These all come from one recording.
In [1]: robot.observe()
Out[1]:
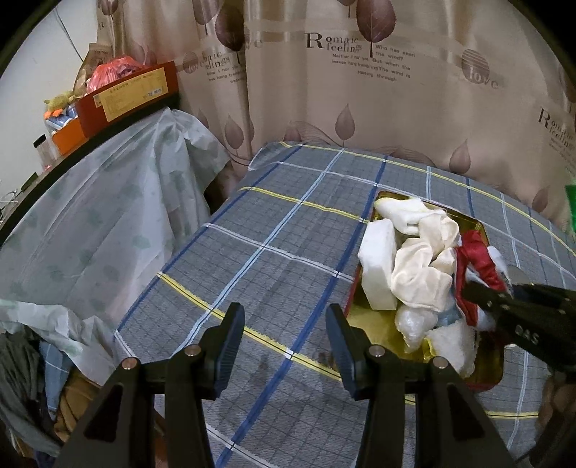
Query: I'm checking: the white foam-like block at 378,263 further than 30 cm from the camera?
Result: No
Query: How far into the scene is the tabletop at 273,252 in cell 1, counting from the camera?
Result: 28.7 cm, roughly.
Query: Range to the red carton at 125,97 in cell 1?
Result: 39.8 cm from the camera.
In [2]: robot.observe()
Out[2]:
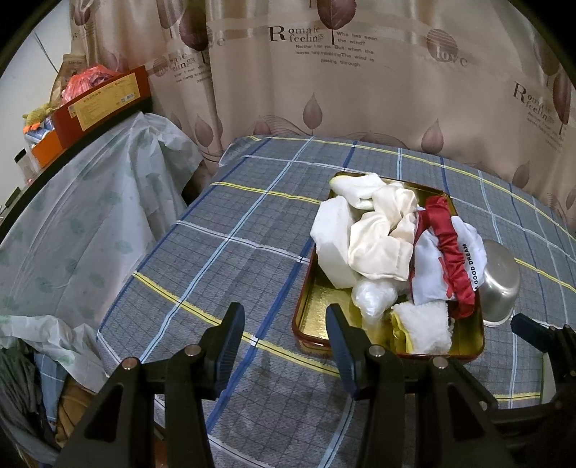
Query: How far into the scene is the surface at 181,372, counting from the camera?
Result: Its depth is about 6.3 cm.
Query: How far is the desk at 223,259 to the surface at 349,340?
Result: It's about 21.5 cm.
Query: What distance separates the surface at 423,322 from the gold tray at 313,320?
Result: Somewhere around 10.4 cm.
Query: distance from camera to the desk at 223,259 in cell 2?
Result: I'd estimate 27.0 cm.
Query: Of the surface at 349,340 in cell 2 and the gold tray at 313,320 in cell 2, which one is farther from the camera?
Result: The gold tray at 313,320 in cell 2, it's more distant.
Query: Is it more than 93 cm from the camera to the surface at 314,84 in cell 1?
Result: No
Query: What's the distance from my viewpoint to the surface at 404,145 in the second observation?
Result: Maybe 41.4 cm.
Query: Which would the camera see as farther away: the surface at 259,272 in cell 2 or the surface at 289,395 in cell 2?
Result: The surface at 259,272 in cell 2 is the farther one.
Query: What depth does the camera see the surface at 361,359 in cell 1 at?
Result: Approximately 7.1 cm.
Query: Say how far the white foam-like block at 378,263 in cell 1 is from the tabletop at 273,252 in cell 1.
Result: That's roughly 14.3 cm.
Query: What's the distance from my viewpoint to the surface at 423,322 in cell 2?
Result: About 14.5 cm from the camera.
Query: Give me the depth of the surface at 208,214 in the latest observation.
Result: Approximately 33.0 cm.
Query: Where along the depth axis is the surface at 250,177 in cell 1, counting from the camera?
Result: 44.1 cm, roughly.
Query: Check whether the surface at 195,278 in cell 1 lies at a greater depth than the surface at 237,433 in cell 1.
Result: Yes
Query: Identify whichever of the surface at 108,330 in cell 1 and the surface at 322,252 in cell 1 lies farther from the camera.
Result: The surface at 108,330 in cell 1 sits farther back.
